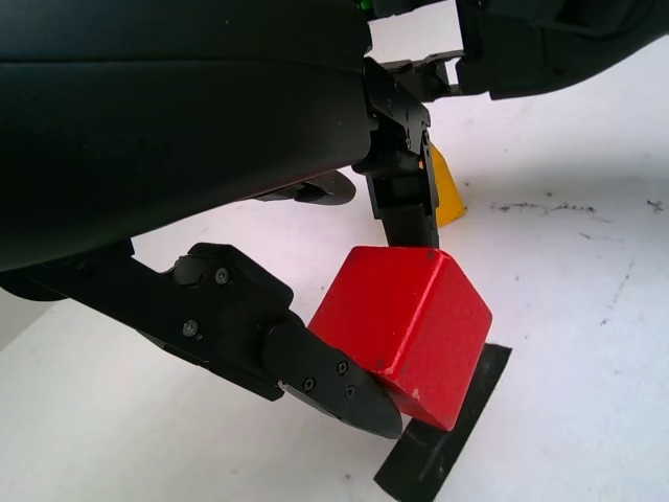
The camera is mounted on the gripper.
Along the camera's viewing axis, the point at [559, 394] is 18.7 cm out.
The point at [533, 428] sits 18.2 cm from the camera.
The point at [207, 449] has a depth from the camera of 25.5 cm.
The camera depth at the point at [664, 166] is 25.1 cm.
The point at [309, 289] sits 30.7 cm from the camera.
In camera coordinates, the point at [482, 394] has a depth of 20.2 cm.
The point at [282, 440] lies at roughly 23.4 cm from the camera.
The point at [282, 440] and the point at [207, 449] are 5.7 cm apart.
